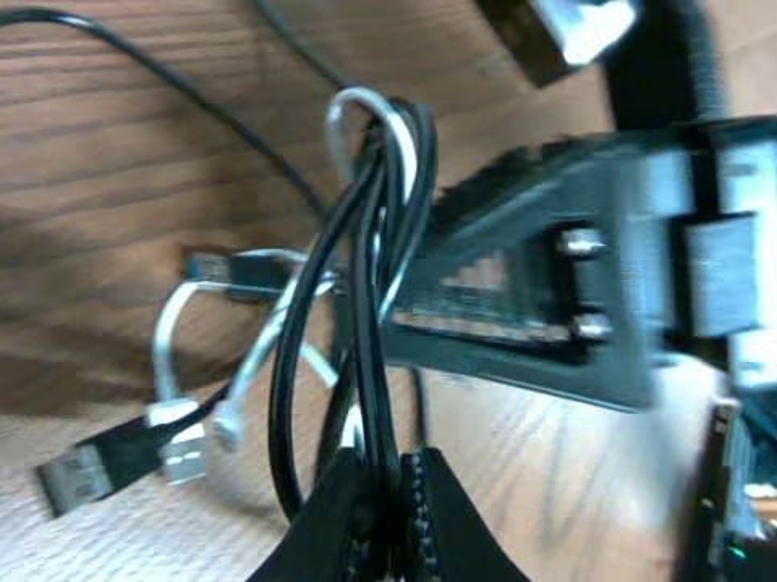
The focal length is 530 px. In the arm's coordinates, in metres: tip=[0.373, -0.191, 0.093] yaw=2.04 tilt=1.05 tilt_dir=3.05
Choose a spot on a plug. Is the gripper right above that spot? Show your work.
Plug: at (183, 463)
Where the gripper would land: (161, 480)
Error right in the picture ≈ 0.005 m
Error up in the picture ≈ 0.005 m
Picture right, in the arm's axes = (cos(yaw), sin(yaw)) = (cos(2.04), sin(2.04)) = (-0.452, 0.892)
Picture up, in the arm's axes = (-sin(yaw), cos(yaw)) = (-0.892, -0.452)
Move = error right · picture right + error up · picture up = 0.005 · (-0.452, 0.892) + 0.005 · (-0.892, -0.452) = (-0.007, 0.002) m
Goal = tip + move = (0.373, -0.191) + (-0.007, 0.002) = (0.366, -0.189) m
Distance to move = √((-0.007)² + 0.002²) = 0.007 m
Lined up (within 0.02 m)? 0.007 < 0.02, so yes
